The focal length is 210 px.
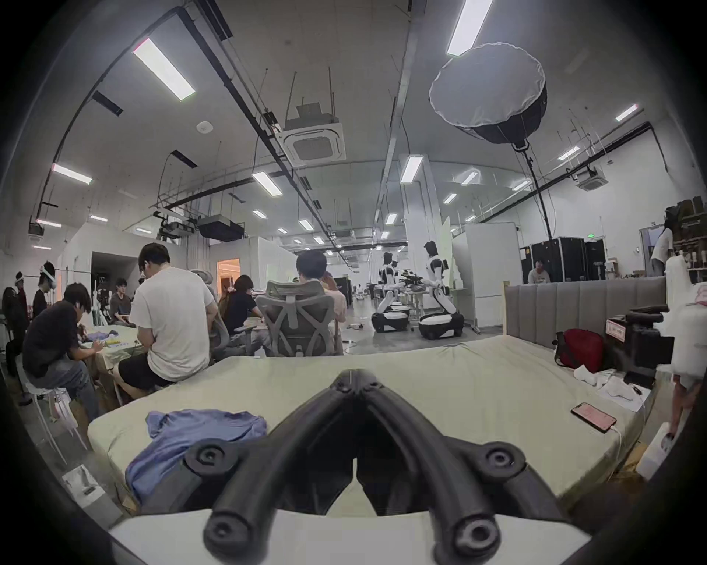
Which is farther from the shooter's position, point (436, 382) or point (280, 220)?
point (280, 220)

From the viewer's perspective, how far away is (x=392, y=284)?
394.6 centimetres

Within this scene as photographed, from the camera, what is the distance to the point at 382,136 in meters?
4.881

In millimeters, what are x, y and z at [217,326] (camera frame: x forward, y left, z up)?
(1486, 1139, -364)

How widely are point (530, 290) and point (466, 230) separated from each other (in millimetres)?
2401

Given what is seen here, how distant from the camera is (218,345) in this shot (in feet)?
4.825

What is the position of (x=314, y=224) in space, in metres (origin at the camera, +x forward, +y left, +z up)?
(8.408, 1.650, 2.426)

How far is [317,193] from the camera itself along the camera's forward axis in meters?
7.682

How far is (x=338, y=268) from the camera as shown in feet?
27.773

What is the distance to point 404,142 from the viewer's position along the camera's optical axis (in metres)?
5.186

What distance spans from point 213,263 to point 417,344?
7694 mm

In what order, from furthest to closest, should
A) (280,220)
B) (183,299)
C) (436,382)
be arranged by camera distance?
1. (280,220)
2. (183,299)
3. (436,382)

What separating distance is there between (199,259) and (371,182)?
275.80 inches

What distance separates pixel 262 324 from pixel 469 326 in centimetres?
330.2

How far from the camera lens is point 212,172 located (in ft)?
17.550

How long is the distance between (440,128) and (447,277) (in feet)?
14.234

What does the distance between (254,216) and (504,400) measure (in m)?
9.064

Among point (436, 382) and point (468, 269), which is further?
point (468, 269)

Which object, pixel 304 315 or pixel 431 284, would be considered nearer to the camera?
pixel 304 315

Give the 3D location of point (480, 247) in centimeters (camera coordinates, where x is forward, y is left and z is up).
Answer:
(298.1, -205.6, 58.9)

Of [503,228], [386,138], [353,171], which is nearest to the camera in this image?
[503,228]

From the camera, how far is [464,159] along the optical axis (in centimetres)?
584.0

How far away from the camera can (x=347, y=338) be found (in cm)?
369.5
